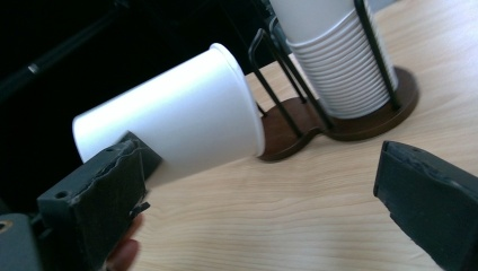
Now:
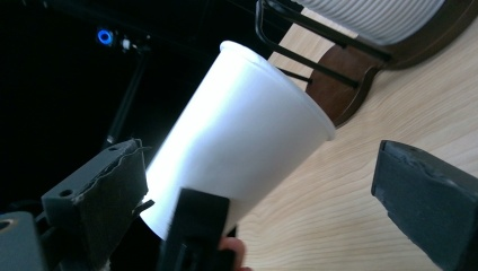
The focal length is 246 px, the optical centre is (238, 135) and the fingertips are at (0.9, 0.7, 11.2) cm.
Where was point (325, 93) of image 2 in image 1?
[273, 130]
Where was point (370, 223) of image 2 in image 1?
[262, 248]
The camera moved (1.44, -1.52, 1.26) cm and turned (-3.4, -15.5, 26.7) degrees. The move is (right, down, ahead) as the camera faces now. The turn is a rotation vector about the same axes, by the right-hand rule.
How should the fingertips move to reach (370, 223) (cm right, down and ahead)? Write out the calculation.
Same point in image 1: (262, 248)
Lens distortion: small
With the camera's turn undone = (262, 248) rotated by (3.4, 15.5, -26.7) degrees = (379, 201)
Shift in y = 201 - 223 = -22 px
Pixels from centre = 201 - 135 = 66 px
Depth = (focal length · move down - pixels from centre · move ahead) / shift = (246 · (-1.52) - 66 · 1.26) / (-22) = (-373.92 - 83.16) / (-22) = -457.08 / (-22) = 20.8 cm
Right of the camera ≈ 11.3 cm
Down from the camera ≈ 7.5 cm
From the fingertips = (right, down, depth) - fingertips = (11.3, 7.5, 20.8) - (0.9, 0.7, 11.2) = (10.4, 6.8, 9.6) cm
Between the fingers? no
